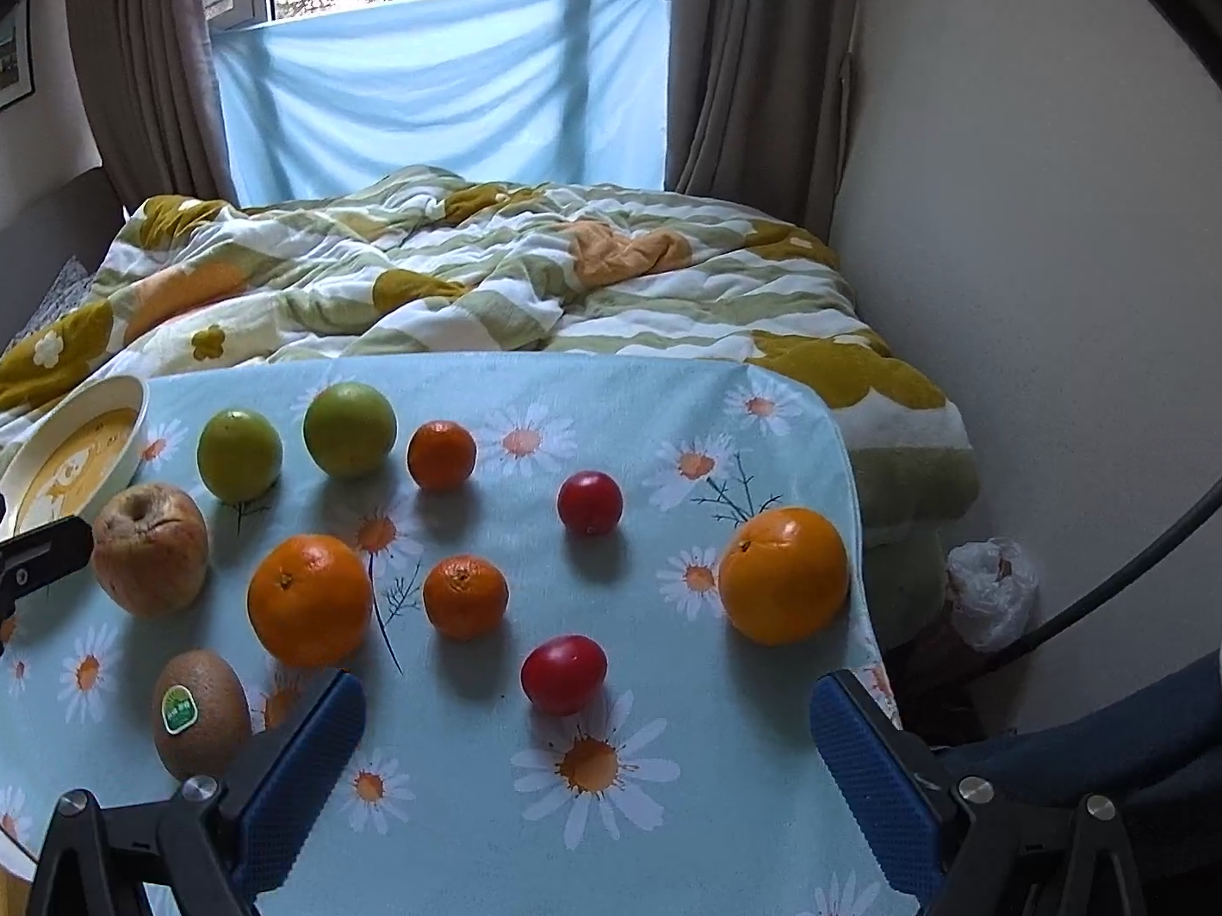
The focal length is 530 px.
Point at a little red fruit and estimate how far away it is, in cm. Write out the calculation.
Position in the image: (561, 677)
Endpoints: (533, 704), (595, 642)
Size in pixels = √((595 − 533)² + (704 − 642)²) = 88 px
Actual size ≈ 3.4 cm
Depth = focal length × actual size / size in pixels = 530 × 3.4 / 88 = 20.5 cm
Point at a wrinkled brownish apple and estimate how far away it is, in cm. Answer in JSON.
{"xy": [149, 530], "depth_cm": 18.8}
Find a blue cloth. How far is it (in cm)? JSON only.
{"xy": [541, 79], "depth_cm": 103.2}
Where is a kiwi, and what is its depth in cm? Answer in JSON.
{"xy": [201, 725], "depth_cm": 16.0}
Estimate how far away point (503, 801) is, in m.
0.18
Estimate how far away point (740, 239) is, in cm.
87.0
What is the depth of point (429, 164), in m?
1.12
